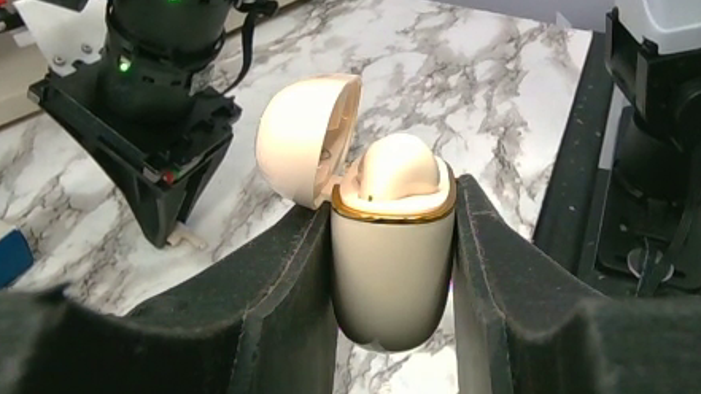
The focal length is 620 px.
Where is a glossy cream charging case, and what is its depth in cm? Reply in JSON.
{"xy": [395, 196], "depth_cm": 10.9}
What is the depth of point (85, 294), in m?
0.080
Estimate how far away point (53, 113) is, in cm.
36.3
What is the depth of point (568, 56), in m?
0.652
